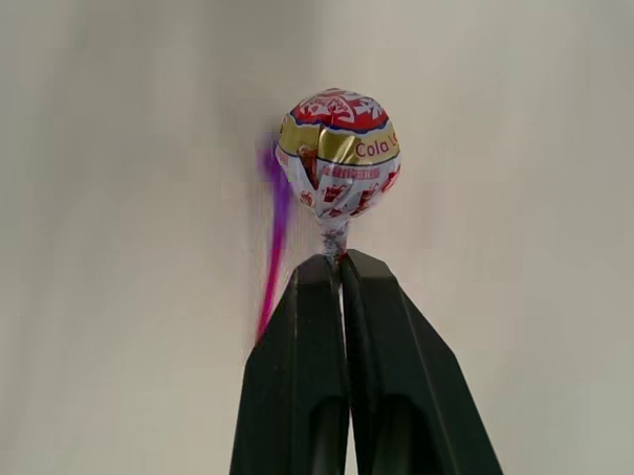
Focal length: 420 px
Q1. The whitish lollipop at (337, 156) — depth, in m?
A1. Approximately 0.088 m

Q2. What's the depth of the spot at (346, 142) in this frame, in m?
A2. Approximately 0.088 m

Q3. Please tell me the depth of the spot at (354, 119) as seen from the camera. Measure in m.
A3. Approximately 0.089 m

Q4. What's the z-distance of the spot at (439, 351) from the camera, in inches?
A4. Approximately 2.7 in

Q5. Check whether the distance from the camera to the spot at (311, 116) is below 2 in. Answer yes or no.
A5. No

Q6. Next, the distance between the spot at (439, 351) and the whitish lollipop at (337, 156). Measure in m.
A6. Approximately 0.044 m

